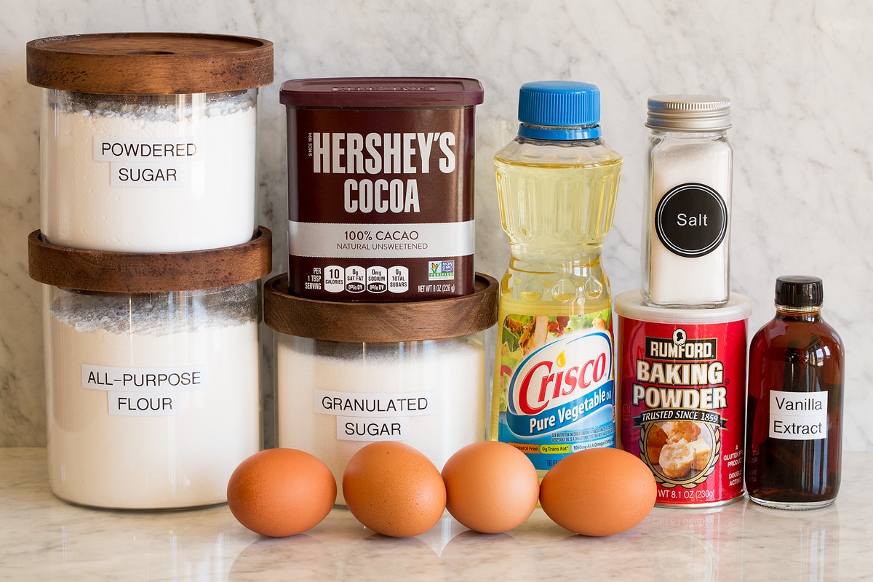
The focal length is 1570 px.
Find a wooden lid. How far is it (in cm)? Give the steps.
Location: (149, 64)
Opposite edges: (27, 62), (271, 64)
Span in pixels = √((271 − 27)² + (64 − 62)²) = 244 px
True span ≈ 12.6 cm
Depth = focal length × true span / span in pixels = 1570 × 12.6 / 244 = 81.1 cm
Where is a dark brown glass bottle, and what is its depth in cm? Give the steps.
Location: (794, 402)
Opposite edges: (791, 508), (799, 276)
Span in pixels = √((799 − 791)² + (508 − 276)²) = 232 px
True span ≈ 12.5 cm
Depth = focal length × true span / span in pixels = 1570 × 12.5 / 232 = 84.6 cm
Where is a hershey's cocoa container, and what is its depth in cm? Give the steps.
Location: (381, 187)
Opposite edges: (378, 300), (383, 77)
Span in pixels = √((383 − 378)² + (300 − 77)²) = 223 px
True span ≈ 11.9 cm
Depth = focal length × true span / span in pixels = 1570 × 11.9 / 223 = 83.8 cm
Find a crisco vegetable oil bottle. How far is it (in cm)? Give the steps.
Location: (555, 276)
Opposite edges: (551, 465), (559, 81)
Span in pixels = √((559 − 551)² + (465 − 81)²) = 384 px
True span ≈ 21.3 cm
Depth = focal length × true span / span in pixels = 1570 × 21.3 / 384 = 87.1 cm
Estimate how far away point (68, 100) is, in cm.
81.5
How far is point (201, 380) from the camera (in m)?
0.84
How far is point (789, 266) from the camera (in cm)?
94.4
